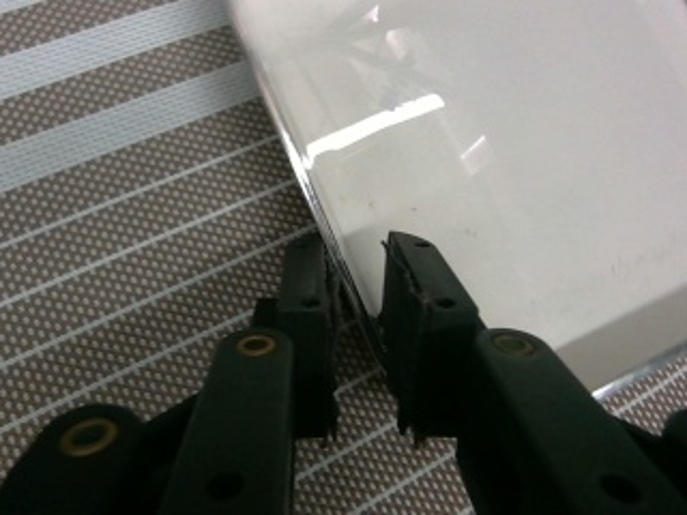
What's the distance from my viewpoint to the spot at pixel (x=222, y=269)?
approx. 110 mm
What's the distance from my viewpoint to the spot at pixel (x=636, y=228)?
approx. 135 mm
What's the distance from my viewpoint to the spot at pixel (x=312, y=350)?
approx. 72 mm
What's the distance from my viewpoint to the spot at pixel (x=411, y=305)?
approx. 78 mm
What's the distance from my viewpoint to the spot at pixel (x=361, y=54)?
approx. 127 mm
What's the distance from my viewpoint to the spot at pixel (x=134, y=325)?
approx. 103 mm
